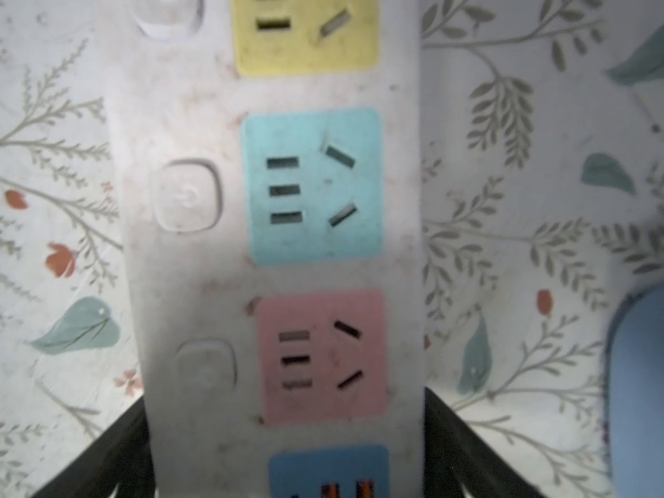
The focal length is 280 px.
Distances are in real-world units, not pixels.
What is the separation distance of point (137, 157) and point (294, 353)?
61mm

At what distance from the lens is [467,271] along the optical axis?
113 millimetres

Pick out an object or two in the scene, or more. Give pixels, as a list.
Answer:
- white power strip (270,280)

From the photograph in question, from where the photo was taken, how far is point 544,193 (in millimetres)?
114

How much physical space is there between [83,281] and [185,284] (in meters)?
0.058

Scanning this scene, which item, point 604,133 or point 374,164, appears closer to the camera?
point 374,164

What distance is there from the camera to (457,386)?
0.120 metres

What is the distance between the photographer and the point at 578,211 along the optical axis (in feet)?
0.383

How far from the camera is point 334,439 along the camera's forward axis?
0.080 m

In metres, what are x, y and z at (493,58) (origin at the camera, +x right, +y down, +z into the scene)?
(0.054, -0.061, 0.103)

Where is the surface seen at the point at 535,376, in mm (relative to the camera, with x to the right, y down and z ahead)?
(79, 47, 125)

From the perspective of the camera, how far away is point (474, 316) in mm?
117

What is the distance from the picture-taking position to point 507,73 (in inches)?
4.13

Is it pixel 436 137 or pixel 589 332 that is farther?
pixel 589 332

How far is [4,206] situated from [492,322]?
184 millimetres

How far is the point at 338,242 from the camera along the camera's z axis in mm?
73

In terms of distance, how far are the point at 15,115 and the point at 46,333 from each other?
0.074 m

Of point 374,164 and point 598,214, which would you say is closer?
point 374,164
